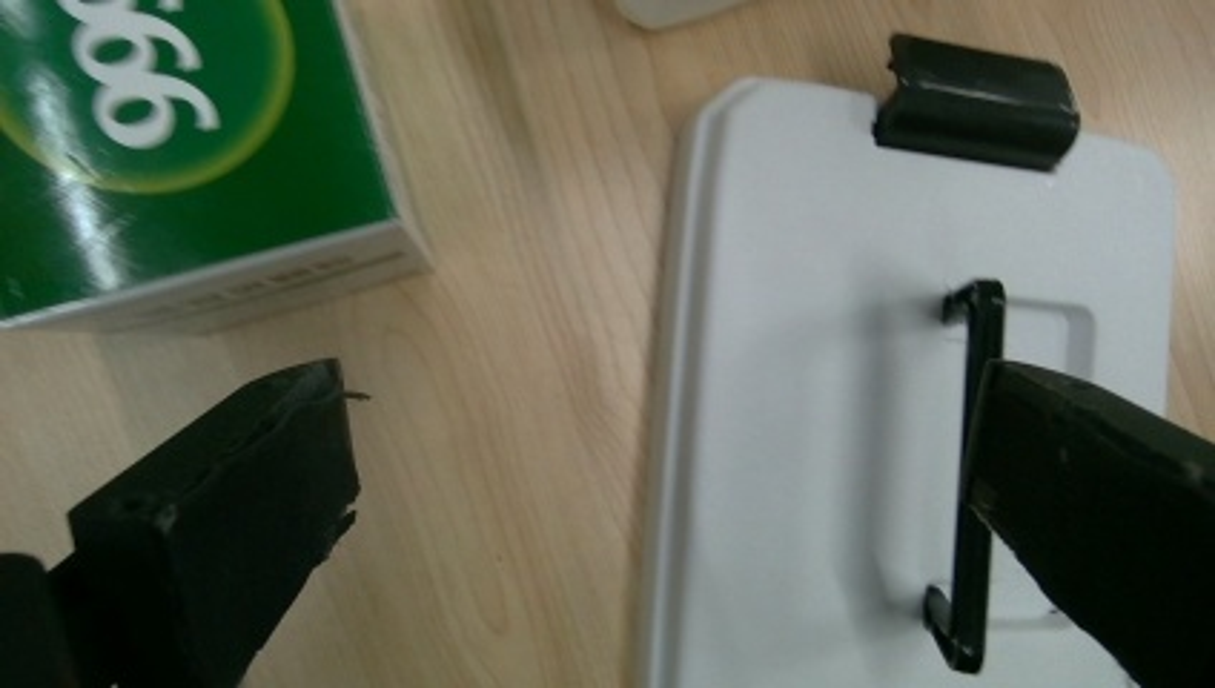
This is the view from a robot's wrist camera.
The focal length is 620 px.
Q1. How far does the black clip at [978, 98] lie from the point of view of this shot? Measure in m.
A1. 0.191 m

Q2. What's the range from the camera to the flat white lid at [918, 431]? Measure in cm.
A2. 20.1 cm

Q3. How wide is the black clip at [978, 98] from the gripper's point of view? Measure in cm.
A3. 3.4 cm

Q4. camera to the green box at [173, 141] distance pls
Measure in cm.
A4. 11.6 cm

